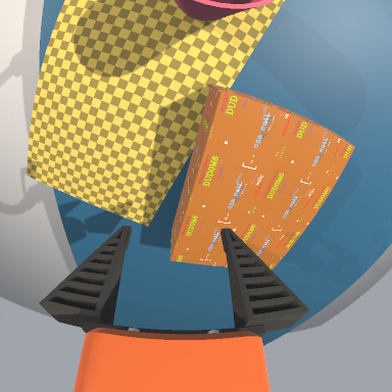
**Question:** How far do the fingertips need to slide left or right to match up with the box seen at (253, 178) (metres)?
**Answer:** 0.072 meters to the right

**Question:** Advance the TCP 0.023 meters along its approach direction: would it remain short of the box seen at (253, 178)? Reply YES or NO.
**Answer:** YES

